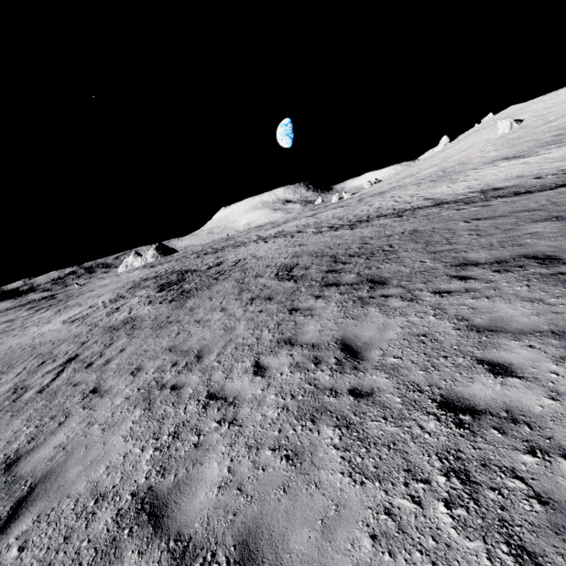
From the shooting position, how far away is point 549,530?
237 centimetres

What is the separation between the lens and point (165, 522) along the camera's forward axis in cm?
342

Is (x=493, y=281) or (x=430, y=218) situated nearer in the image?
(x=493, y=281)

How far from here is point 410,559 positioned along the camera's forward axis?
2.45 metres

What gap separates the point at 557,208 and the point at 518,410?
40.6ft

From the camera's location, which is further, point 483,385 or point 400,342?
point 400,342

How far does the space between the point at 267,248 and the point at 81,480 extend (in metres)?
25.0

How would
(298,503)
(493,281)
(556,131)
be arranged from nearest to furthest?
1. (298,503)
2. (493,281)
3. (556,131)

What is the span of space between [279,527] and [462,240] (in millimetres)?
11489

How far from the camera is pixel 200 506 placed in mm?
3496

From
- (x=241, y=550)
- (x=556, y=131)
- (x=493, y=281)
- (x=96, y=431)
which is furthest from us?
(x=556, y=131)

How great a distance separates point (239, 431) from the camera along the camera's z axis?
4.54 metres

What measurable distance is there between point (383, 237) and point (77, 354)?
51.2 feet

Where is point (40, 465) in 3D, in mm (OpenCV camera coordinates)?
(-4293, 3235, 5186)

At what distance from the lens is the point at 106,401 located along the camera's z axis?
6.87m

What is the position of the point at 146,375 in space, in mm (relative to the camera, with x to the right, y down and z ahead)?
(-3543, 2417, 7614)

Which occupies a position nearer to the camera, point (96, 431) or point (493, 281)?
point (96, 431)

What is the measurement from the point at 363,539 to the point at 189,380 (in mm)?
4919

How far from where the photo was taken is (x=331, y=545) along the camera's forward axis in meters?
2.71

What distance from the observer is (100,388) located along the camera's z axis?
25.3 ft

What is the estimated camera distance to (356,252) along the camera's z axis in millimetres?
14811

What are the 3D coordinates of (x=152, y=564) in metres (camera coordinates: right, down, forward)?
(-1.33, 2.87, 3.00)

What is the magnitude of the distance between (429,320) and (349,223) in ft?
80.2
